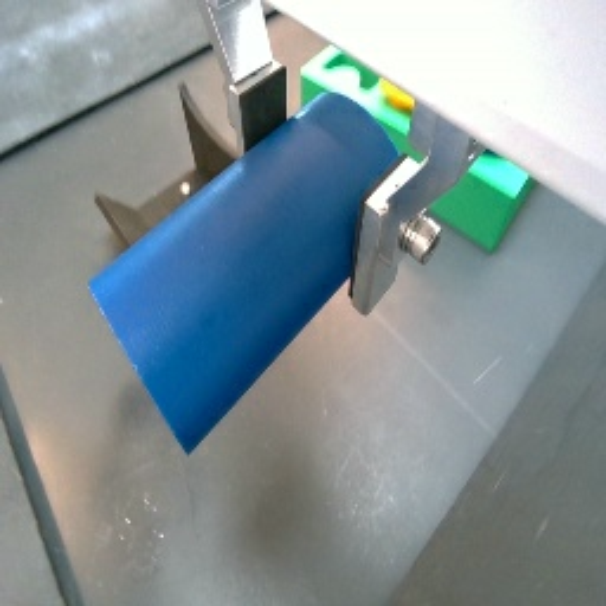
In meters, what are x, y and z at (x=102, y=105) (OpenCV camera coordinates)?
(-0.243, -0.187, 0.460)

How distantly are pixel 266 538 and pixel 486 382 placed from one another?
0.177 m

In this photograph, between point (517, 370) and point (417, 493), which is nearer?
point (417, 493)

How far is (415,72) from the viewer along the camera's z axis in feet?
0.215

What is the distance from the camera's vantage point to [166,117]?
445 mm

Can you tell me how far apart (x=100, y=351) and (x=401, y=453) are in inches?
9.32

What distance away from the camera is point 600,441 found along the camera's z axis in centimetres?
19.8

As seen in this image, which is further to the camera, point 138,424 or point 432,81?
point 138,424

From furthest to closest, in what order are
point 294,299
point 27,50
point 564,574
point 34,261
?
point 27,50
point 34,261
point 564,574
point 294,299

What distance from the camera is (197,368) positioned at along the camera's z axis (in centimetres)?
10.1

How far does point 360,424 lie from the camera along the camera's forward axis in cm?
25.9

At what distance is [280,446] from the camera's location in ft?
0.832

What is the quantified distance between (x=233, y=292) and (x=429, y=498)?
0.191 metres

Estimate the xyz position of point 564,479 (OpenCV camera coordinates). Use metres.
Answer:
(0.142, 0.070, 0.193)

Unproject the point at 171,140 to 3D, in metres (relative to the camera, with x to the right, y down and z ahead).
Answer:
(-0.143, -0.140, 0.422)

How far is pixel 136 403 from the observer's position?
272mm

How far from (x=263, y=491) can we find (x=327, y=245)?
16.4 centimetres

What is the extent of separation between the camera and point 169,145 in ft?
1.371

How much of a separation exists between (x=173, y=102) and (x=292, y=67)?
0.158 m

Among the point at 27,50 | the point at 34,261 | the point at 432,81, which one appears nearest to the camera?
the point at 432,81

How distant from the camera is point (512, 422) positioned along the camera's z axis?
244mm

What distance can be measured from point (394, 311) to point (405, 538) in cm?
13.0

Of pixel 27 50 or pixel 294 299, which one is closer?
pixel 294 299
